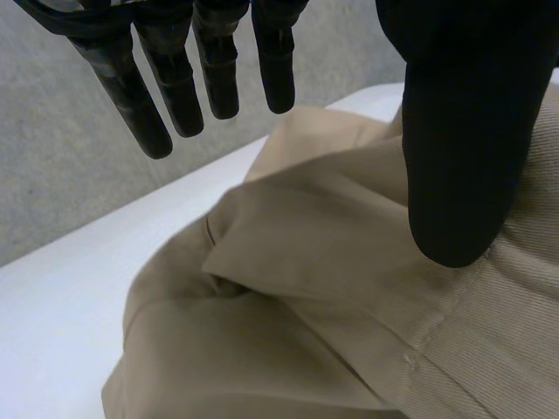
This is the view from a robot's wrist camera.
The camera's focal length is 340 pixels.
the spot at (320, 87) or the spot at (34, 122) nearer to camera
the spot at (34, 122)
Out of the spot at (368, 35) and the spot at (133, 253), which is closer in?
the spot at (133, 253)
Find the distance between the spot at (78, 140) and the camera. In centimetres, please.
64.0 centimetres
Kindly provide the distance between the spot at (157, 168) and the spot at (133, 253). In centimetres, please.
26.5 centimetres
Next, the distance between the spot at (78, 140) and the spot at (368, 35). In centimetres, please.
79.0 centimetres
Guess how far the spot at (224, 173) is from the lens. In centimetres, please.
70.2 centimetres
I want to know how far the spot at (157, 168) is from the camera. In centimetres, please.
73.0 centimetres
